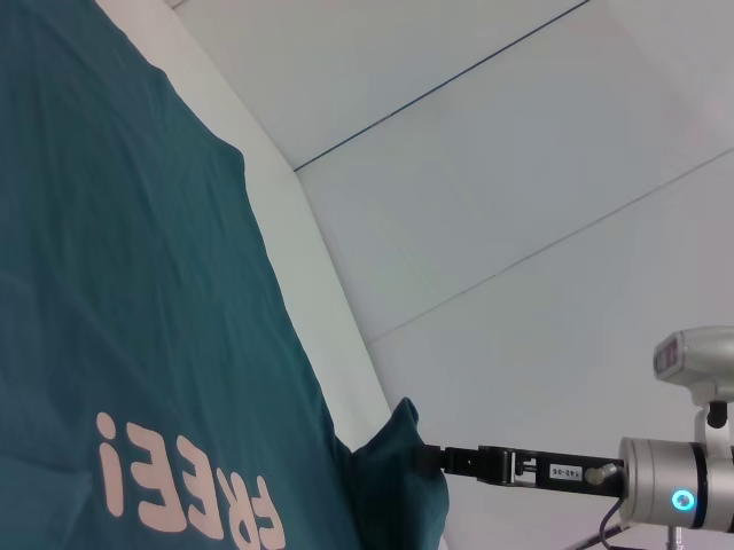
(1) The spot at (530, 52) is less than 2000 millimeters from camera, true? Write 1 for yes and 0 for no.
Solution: 1
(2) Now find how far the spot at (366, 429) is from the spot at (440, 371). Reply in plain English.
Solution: They're about 251 millimeters apart.
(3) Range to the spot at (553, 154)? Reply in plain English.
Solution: Close to 1115 millimeters.
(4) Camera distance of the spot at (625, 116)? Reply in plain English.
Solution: Depth: 1095 millimeters.
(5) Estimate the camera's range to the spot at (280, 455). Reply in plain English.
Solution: Around 514 millimeters.
